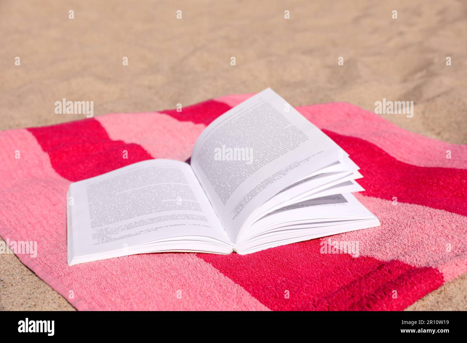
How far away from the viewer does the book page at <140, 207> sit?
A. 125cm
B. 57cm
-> B
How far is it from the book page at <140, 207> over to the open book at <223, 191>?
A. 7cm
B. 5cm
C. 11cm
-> A
